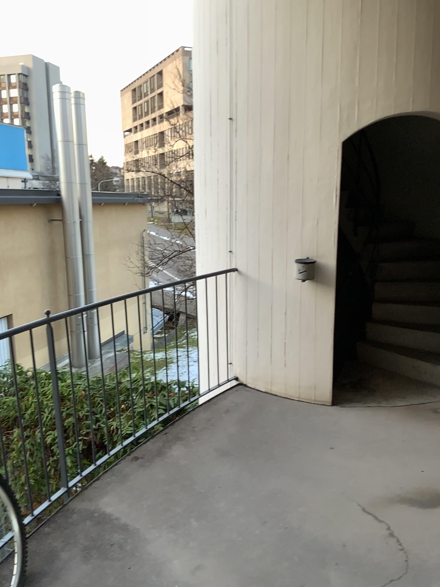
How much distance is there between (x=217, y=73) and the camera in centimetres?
400

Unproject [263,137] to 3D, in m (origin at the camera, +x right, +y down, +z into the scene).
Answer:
(0.34, -1.14, 3.71)

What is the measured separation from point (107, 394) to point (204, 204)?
6.47 feet

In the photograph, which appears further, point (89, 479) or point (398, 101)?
point (398, 101)

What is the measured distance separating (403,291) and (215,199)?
214 cm

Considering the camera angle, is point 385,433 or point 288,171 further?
point 288,171

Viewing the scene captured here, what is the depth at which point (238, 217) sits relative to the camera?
13.0ft

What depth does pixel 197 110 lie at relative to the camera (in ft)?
14.5

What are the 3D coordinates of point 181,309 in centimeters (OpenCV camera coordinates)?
(-29, 17, 364)

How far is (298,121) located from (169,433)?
240cm

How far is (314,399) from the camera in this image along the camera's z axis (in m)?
3.82

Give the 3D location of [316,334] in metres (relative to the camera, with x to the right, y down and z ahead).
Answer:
(0.75, 0.37, 3.76)

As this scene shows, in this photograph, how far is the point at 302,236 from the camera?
3688 mm

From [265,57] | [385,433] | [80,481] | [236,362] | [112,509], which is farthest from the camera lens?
[236,362]

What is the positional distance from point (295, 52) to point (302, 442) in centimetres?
272

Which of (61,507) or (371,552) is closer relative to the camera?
(371,552)

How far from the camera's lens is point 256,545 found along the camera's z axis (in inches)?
90.0

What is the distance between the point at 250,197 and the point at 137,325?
1400 millimetres

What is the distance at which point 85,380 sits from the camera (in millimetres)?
2795

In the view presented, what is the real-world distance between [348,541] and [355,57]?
9.83 feet

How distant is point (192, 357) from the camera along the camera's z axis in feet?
12.4

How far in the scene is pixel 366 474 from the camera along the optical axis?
285cm

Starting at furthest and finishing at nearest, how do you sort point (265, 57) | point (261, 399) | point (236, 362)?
point (236, 362), point (261, 399), point (265, 57)
